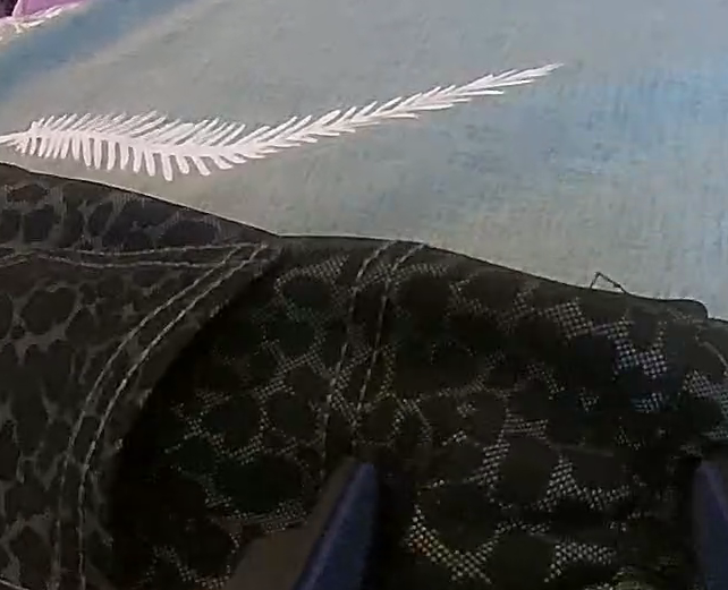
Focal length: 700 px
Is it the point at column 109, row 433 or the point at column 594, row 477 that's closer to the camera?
point at column 594, row 477
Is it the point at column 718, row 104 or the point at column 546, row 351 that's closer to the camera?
point at column 546, row 351
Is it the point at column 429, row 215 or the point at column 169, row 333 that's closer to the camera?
point at column 169, row 333
